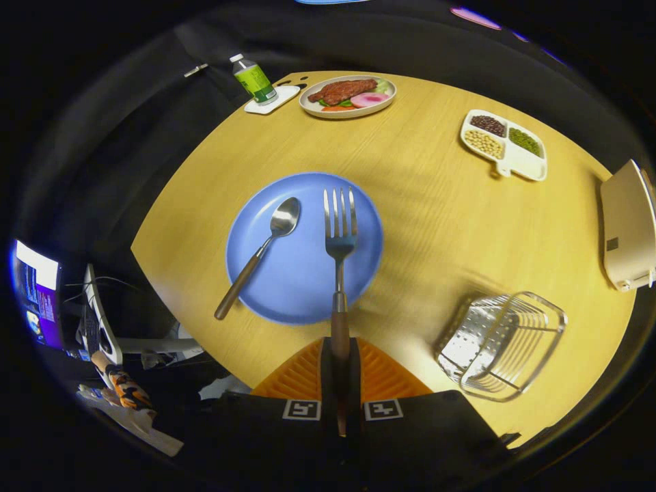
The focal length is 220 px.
Prompt: Depth ordering question: the worktop at (433, 205) in front of point (391, 363) relative to the camera?
Response: nope

Prompt: Work out how much farther the spoon at (262, 249) lies from the camera than point (424, 247) does. [inches] Tell me briefly.
Response: Just about 1.4 inches.

Prompt: Work out whether point (449, 361) or the blue plate at (300, 286) is the more distant one. Tell me briefly.
Response: The blue plate at (300, 286), I'd say.

Prompt: Out of point (210, 322) and point (360, 122), which one is the farther away? Tell me briefly.
Response: Probably point (360, 122).

Prompt: Which sits further from the lens, point (391, 200) or point (480, 255)? Tell me briefly.
Response: Farther: point (391, 200)

Prompt: Measure the worktop at (433, 205) to the blue plate at (300, 286), straight line. [inches] Answer in a sentence.
Response: They're about 7.6 inches apart.

